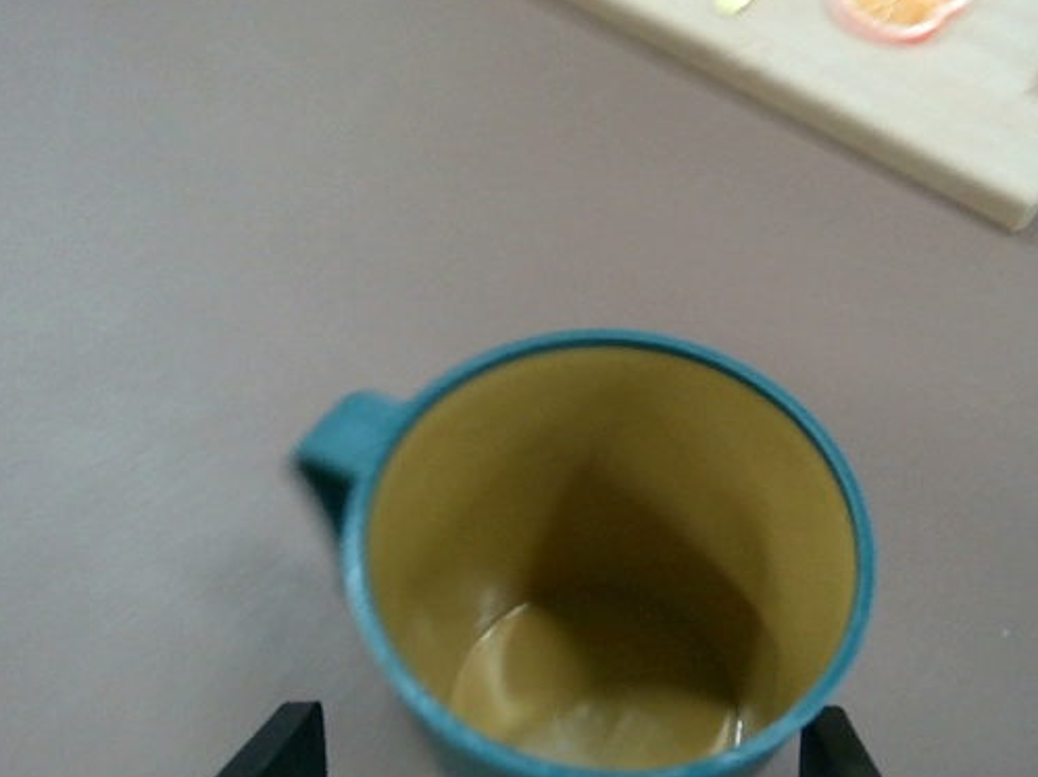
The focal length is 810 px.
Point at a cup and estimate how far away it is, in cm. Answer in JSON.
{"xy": [603, 536], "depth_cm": 19.5}
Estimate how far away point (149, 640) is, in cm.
19.8
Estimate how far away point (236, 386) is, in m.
0.243
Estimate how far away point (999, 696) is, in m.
0.227
